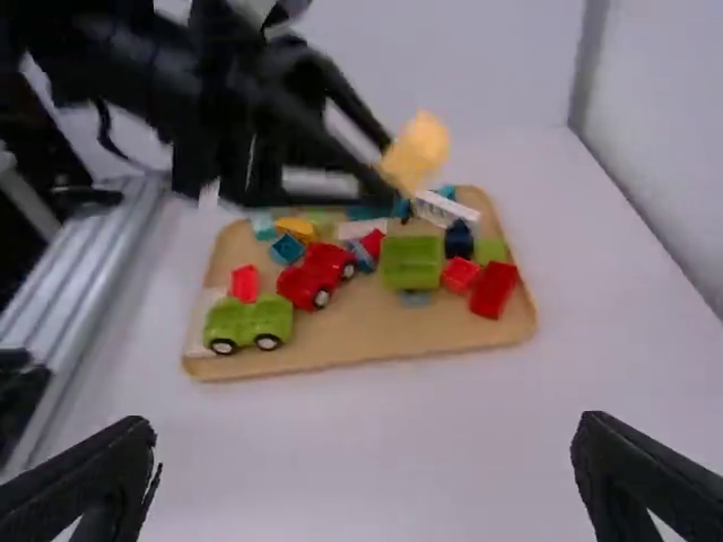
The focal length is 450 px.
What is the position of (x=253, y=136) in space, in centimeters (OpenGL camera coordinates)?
(-4.9, 6.3, -19.8)

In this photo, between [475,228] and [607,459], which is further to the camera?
[475,228]

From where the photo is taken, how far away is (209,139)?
0.663 ft

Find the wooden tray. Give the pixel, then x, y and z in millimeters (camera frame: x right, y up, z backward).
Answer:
(383,343), at (21, -70, -463)

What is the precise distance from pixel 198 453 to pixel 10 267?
4.367 feet

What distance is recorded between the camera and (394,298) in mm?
505

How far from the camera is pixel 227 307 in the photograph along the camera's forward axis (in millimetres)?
497

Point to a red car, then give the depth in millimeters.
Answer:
(318, 276), 510 millimeters

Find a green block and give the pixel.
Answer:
(411,262)

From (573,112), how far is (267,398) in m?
0.63

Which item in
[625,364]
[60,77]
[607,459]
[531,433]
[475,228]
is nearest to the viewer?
[607,459]

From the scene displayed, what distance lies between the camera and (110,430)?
82 millimetres

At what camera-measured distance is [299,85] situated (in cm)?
23.5

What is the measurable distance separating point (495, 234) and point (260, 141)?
1.342 ft

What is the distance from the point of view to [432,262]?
1.574 ft

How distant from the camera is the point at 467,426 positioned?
0.39m

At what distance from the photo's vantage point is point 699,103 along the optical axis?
449 millimetres

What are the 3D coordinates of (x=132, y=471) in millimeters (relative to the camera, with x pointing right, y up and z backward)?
(-46, -39, -87)

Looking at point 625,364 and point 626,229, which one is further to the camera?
point 626,229

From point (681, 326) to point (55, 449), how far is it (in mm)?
628

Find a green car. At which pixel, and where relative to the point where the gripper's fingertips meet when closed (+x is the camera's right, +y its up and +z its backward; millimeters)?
[251,322], offset (-122, -15, -389)
